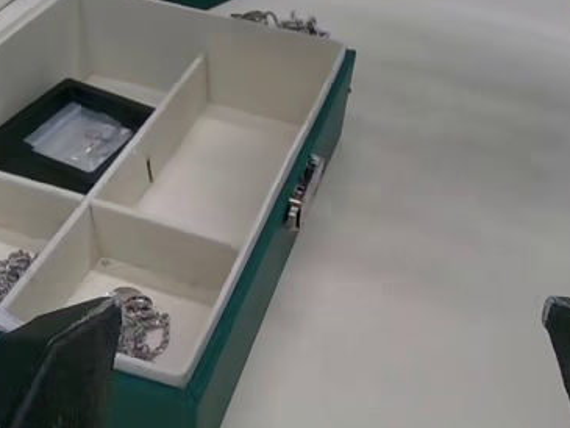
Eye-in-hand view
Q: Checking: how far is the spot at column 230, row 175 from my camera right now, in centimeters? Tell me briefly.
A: The camera sees the spot at column 230, row 175 at a depth of 33.1 centimeters.
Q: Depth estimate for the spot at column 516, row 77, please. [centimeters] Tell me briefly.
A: The estimated depth of the spot at column 516, row 77 from the camera is 44.4 centimeters.
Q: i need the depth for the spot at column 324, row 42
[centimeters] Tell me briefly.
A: The z-distance from the camera to the spot at column 324, row 42 is 32.9 centimeters.
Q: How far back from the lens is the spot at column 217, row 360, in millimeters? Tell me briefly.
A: The spot at column 217, row 360 appears at a camera distance of 195 millimeters.
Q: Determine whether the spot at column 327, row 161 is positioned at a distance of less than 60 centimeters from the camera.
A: yep
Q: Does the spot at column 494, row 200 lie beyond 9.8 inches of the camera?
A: yep
